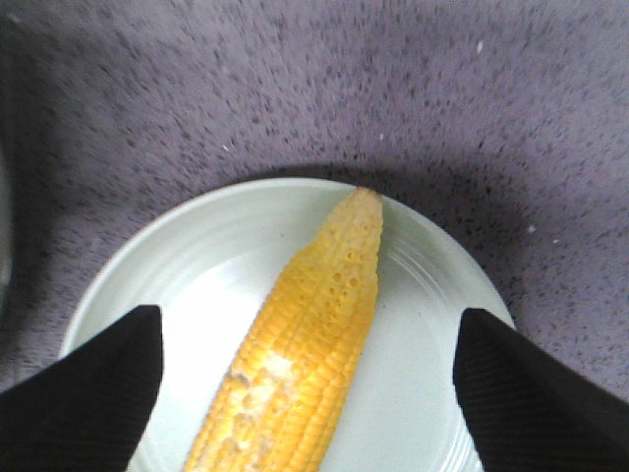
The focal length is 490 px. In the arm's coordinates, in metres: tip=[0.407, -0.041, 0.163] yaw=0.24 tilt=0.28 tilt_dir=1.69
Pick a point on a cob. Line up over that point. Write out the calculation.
Cob: pixel (306, 355)
Where the gripper would land: (303, 302)
Offset right in the picture: about 0.001 m
Offset up in the picture: about -0.018 m
Picture right, in the arm's axes = (cos(yaw), sin(yaw)) = (cos(0.24), sin(0.24)) = (0.971, 0.238)
Picture up, in the arm's axes = (-sin(yaw), cos(yaw)) = (-0.238, 0.971)
Move = offset right * picture right + offset up * picture up = 0.001 * (0.971, 0.238) + (-0.018) * (-0.238, 0.971) = (0.005, -0.017) m
Goal = tip + move = (0.407, -0.041) + (0.005, -0.017) = (0.412, -0.058) m
Distance to move = sqrt(0.005^2 + (-0.017)^2) = 0.018 m
Lined up already (within 0.02 m)? 0.018 < 0.02, so yes
